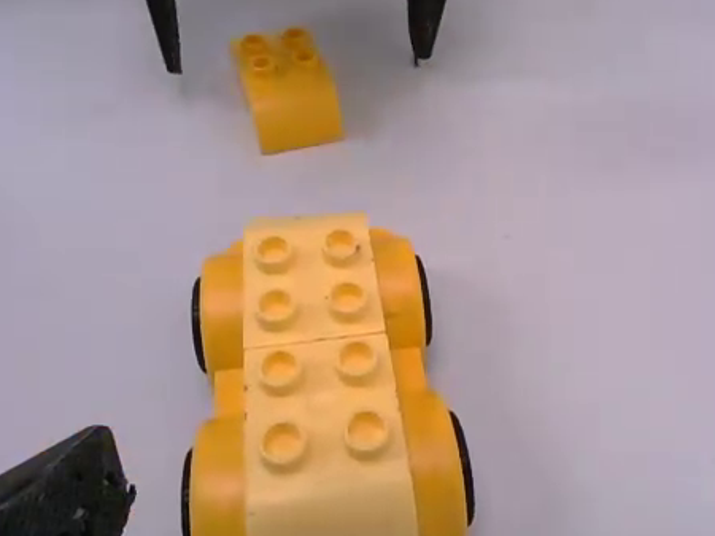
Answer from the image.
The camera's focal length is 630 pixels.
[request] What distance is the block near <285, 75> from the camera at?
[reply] Around 23.1 cm.
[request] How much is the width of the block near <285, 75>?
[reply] It measures about 3.2 cm.
